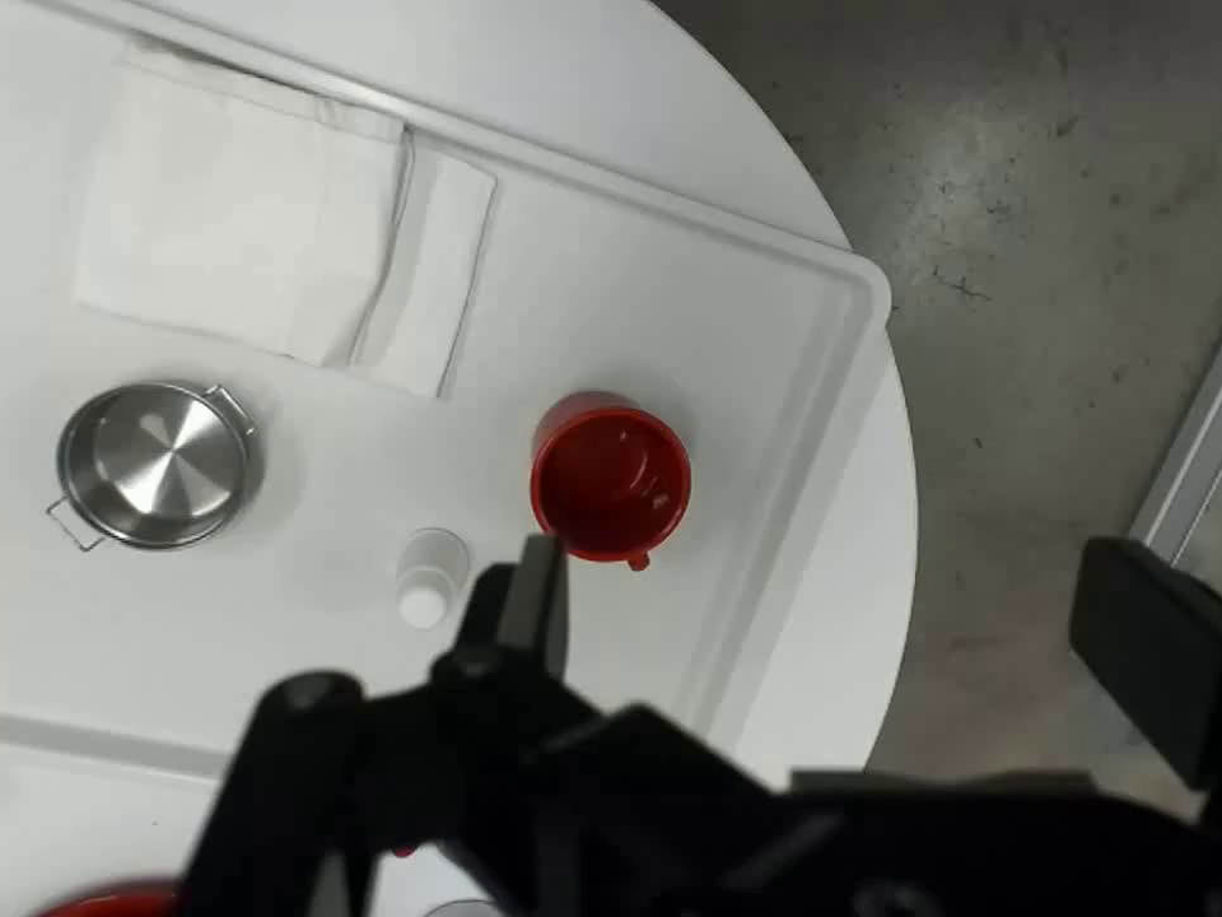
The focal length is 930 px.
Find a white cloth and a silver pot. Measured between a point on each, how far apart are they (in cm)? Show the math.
White cloth: pixel (247, 176), depth ≈ 51.2 cm
Silver pot: pixel (157, 443), depth ≈ 54.5 cm
Gap in the image plane ≈ 16.0 cm
Depth gap = 54.5 − 51.2 = 3.3 cm
Total distance = √(gap in the image plane² + depth gap²) = √(16.0² + 3.3²) = 16.3 cm
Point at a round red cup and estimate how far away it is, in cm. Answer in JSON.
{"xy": [609, 482], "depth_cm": 59.9}
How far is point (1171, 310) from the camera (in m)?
1.511
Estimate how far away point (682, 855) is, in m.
0.080
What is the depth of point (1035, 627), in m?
1.652
